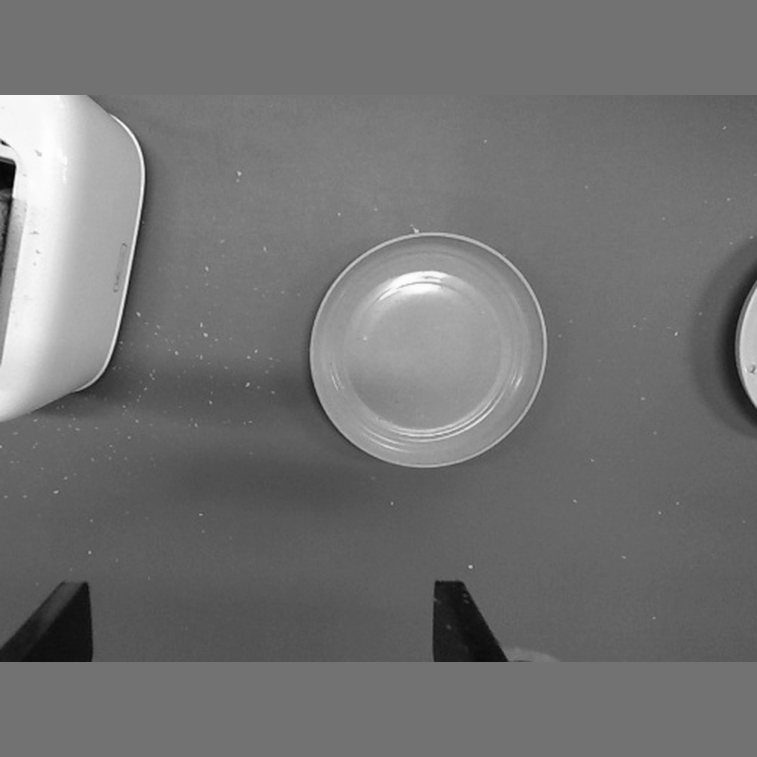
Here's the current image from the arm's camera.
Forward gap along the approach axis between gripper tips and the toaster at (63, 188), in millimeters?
Roughly 177 millimeters ahead of the tips.

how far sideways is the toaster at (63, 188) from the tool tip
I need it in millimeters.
125 millimeters left, roughly.

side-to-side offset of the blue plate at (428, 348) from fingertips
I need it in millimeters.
119 millimeters right.

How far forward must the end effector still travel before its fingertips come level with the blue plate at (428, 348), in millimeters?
342 millimeters ahead.

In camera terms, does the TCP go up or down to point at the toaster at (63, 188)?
Up, as the camera sees it.

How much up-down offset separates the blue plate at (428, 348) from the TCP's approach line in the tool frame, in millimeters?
Jog 54 millimeters up.

